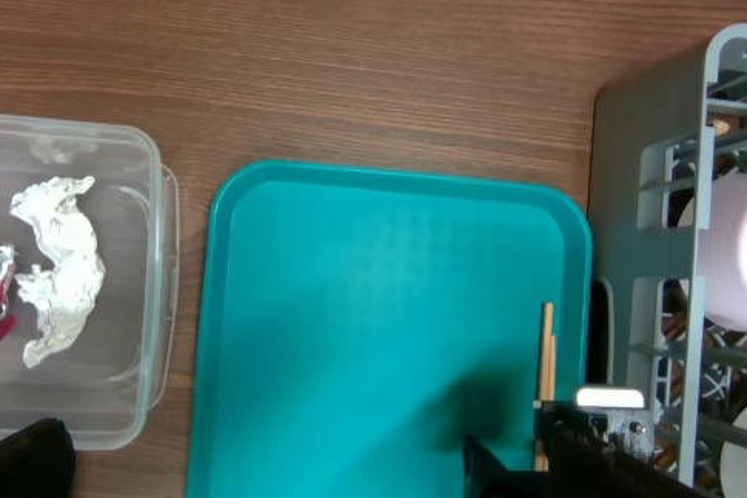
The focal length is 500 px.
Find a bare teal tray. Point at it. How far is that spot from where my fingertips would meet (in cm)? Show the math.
Where the fingertips would meet: at (308, 447), depth ≈ 9.5 cm
Bare teal tray: at (384, 273), depth ≈ 40.0 cm
Forward = object depth − fingertip depth = 40.0 − 9.5 = 30.5 cm
Right of the fingertips ≈ 5.7 cm
Down from the fingertips ≈ -3.1 cm
Total distance = √(forward² + right² + down²) = √(30.5² + 5.7² + (-3.1)²) = 31.2 cm
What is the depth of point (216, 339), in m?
0.39
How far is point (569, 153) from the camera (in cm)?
41.9
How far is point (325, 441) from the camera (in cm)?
39.3
